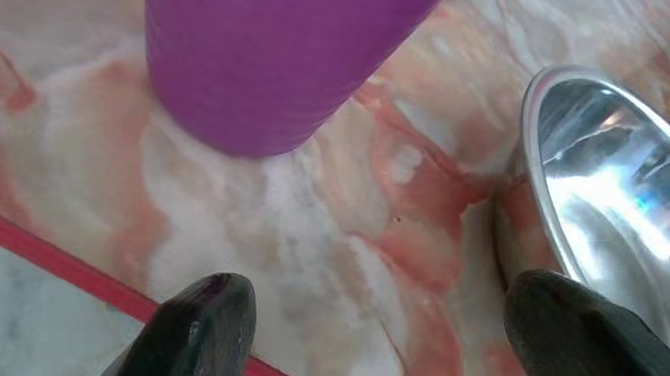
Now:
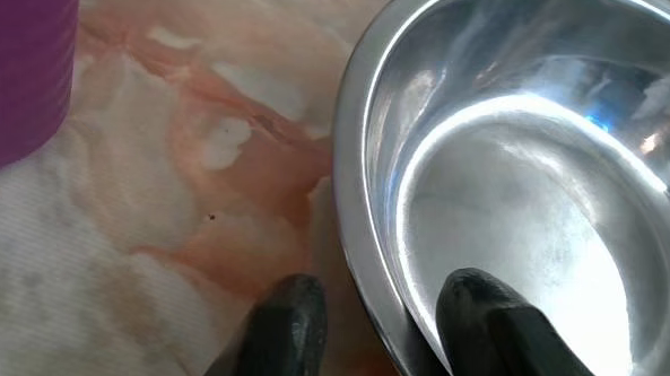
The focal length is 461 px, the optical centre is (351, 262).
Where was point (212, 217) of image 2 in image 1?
[399, 219]
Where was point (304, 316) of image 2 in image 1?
on the gripper
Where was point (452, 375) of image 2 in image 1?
on the gripper
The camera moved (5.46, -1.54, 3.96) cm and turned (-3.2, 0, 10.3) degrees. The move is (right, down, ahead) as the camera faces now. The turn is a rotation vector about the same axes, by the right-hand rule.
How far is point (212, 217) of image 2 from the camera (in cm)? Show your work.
In image 1: (399, 219)
Lens distortion: small
With the camera's turn undone = (399, 219) rotated by (3.2, 0, -10.3) degrees = (389, 185)
Parallax in x = 389 - 212 = 177 px
Pixels from centre = 389 - 351 = 38 px
Depth = (focal length * move right - pixels from centre * move ahead) / parallax = (461 * 5.46 - 38 * 3.96) / 177 = (2517.06 - 150.48) / 177 = 2366.58 / 177 = 13.4 cm
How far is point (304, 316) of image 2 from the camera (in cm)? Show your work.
In image 1: it moves with the camera, so can't triangulate
Depth ≈ 7.5 cm
